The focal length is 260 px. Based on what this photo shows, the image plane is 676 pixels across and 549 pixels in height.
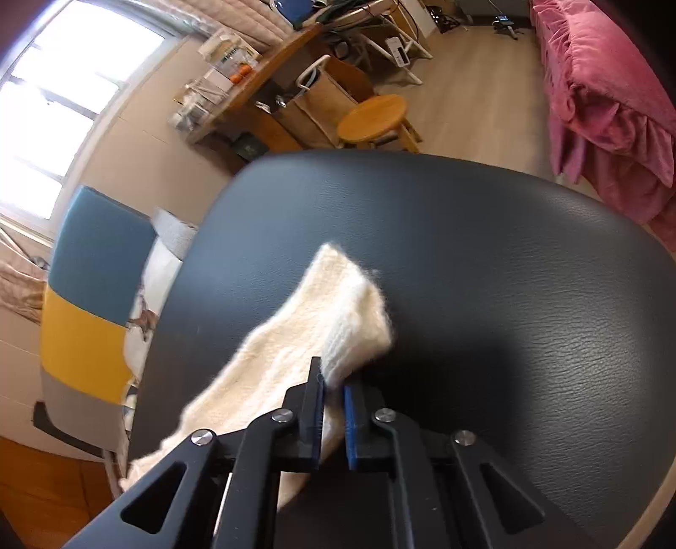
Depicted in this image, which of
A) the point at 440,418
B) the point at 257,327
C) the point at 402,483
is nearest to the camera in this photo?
the point at 402,483

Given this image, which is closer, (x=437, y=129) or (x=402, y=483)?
(x=402, y=483)

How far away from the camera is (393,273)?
0.441 feet

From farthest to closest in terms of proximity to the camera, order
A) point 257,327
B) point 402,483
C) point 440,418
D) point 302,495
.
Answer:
point 257,327
point 302,495
point 440,418
point 402,483

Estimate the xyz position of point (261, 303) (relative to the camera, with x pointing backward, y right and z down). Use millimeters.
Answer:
(-193, -54, 6)

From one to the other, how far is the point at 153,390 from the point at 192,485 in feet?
1.16

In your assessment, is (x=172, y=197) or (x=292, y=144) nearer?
(x=292, y=144)

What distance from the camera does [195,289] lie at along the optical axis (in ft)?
0.92

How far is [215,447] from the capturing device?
0.06 m

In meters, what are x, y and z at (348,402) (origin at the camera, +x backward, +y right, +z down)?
(-0.090, 0.005, 0.039)

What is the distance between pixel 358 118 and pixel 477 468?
922mm

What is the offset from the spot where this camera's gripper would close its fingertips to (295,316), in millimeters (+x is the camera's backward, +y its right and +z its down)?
(-33, -25, -23)

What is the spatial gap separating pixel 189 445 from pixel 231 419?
117mm

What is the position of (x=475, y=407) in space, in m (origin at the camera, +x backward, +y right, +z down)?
(-0.091, 0.060, 0.047)

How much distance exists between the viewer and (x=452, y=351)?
105mm

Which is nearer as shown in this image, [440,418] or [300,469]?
[300,469]

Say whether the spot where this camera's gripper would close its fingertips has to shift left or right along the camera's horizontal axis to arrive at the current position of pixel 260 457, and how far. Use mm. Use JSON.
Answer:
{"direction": "left", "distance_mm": 20}

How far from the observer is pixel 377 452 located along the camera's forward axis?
0.07m

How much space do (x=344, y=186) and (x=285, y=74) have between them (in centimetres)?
83.1

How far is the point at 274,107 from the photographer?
651 mm

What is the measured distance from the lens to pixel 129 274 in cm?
68.9

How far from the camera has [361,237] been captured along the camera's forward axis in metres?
0.15

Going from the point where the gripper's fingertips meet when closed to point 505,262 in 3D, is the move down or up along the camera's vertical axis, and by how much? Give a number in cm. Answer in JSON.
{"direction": "up", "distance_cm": 5.1}

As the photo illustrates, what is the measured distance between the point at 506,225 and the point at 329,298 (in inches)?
4.16

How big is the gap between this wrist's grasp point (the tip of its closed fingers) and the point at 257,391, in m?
0.07

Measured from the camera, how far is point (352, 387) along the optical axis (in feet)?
0.32

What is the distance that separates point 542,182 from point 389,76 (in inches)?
59.16
